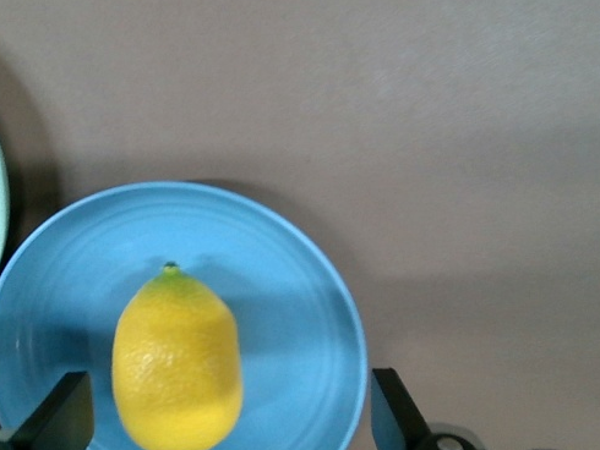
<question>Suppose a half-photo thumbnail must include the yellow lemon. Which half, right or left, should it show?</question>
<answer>left</answer>
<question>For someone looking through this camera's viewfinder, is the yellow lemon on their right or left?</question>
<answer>left</answer>
